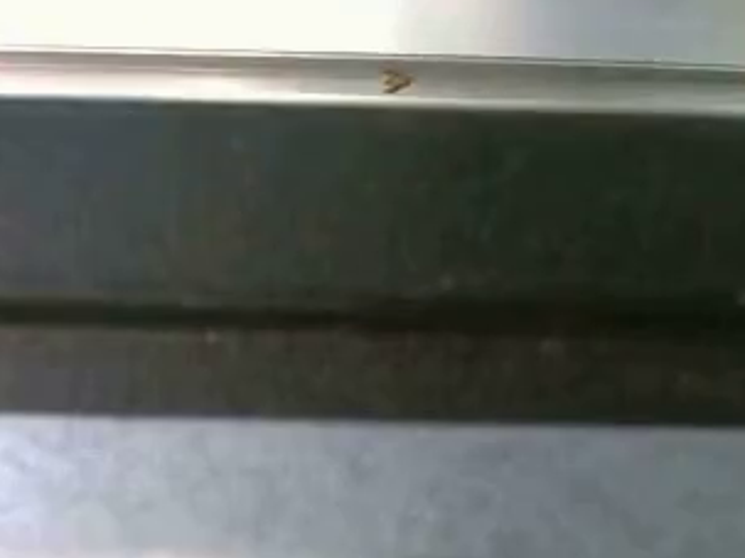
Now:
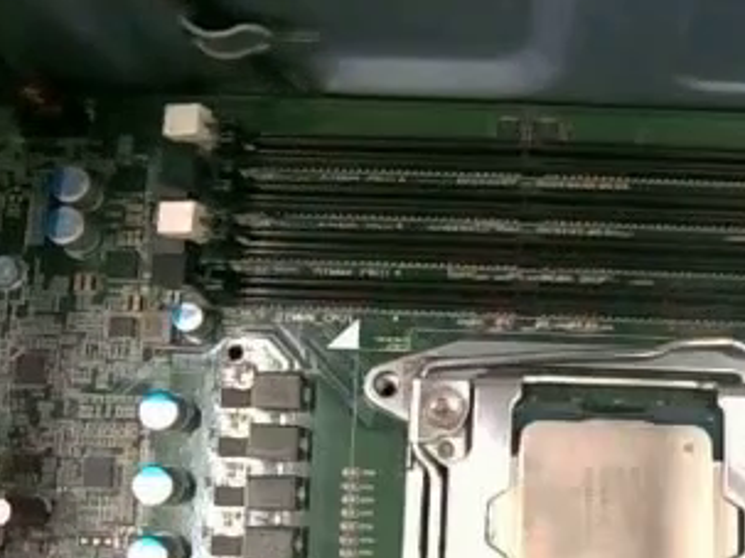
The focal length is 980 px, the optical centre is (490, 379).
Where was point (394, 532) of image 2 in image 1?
out of view
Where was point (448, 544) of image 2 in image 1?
out of view
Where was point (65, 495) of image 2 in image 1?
out of view
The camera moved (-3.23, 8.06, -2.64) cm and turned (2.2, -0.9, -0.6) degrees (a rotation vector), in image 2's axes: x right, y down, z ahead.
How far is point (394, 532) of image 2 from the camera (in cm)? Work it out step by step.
Same point in image 1: out of view, so can't triangulate
Depth by eye: about 19.9 cm
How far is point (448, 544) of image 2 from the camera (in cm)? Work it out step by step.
Same point in image 1: out of view, so can't triangulate
Depth by eye: about 19.3 cm
